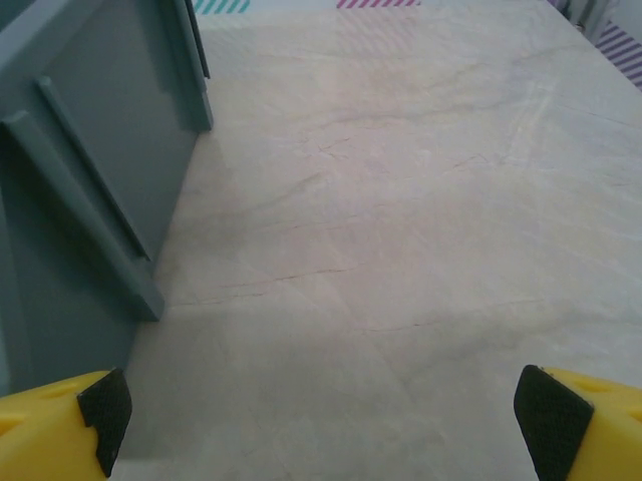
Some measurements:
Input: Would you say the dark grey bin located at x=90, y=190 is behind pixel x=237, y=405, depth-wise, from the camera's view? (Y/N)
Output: N.
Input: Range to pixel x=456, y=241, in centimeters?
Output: 20.2 centimeters.
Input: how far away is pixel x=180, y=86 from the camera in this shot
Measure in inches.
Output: 8.7 inches.
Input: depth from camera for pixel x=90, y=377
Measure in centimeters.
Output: 8.6 centimeters.
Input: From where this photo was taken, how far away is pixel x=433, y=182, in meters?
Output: 0.229 meters.
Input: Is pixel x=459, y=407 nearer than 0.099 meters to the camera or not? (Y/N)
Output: N.
